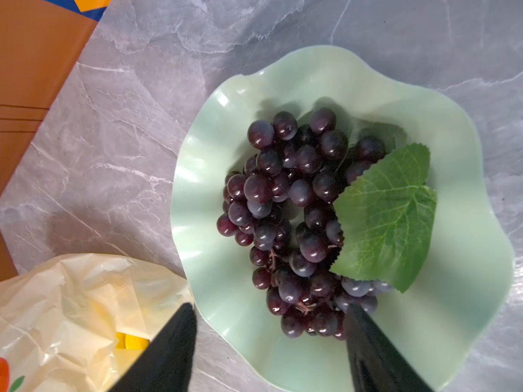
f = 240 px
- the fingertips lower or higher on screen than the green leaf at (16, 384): higher
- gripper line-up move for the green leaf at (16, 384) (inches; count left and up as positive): 10.9, -8.1
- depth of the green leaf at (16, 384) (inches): 10.0
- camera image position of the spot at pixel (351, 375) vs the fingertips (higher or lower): lower
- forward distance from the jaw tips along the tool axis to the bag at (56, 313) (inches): 4.7
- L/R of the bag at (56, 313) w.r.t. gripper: left
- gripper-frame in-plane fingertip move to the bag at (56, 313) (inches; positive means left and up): 10.1, -6.4
